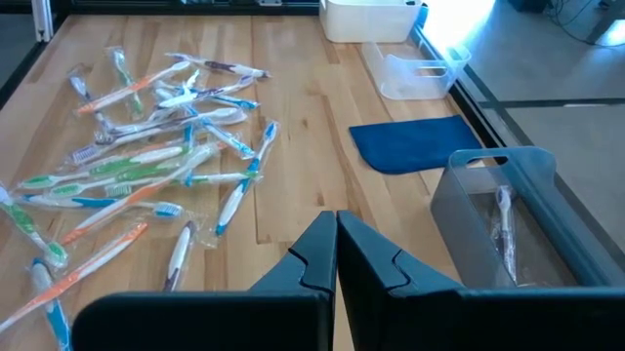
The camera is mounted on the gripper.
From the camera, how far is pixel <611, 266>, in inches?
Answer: about 13.0 in
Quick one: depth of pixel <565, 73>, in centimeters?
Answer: about 228.5 cm
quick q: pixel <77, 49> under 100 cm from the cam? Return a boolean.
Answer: true
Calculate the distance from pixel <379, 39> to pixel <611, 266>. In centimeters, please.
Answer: about 53.1 cm
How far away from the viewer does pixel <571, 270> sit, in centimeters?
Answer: about 35.5 cm
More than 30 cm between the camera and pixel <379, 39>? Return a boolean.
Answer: true
